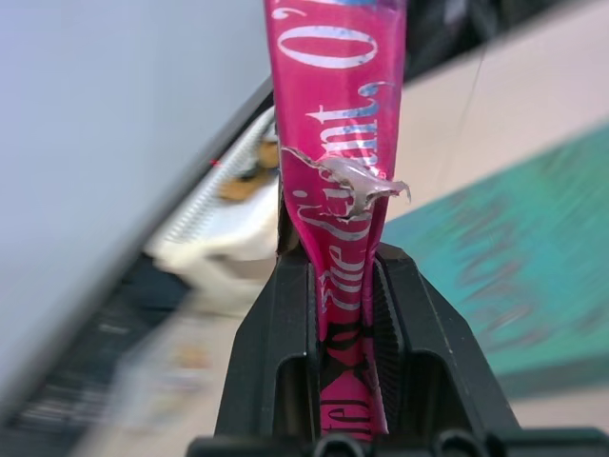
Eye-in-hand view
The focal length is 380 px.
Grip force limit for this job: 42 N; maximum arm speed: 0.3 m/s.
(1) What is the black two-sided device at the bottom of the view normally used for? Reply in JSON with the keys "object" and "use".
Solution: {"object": "gripper", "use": "grasping and holding objects"}
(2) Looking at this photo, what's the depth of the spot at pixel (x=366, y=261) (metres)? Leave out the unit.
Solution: 0.077
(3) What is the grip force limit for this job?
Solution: 42 N
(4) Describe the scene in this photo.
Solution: A dark gripper holds a shiny pink item with white lettering and a torn patch on its surface. Behind it, out of focus, are a pale surface, a flat teal item with darker markings, and a white container with something brownish-yellow in it. A large plain grey area fills the upper left.
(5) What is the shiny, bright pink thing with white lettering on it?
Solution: A torn plastic wrapper or packet
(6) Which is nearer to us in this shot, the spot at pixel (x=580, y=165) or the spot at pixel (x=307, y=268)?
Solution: spot at pixel (x=307, y=268)
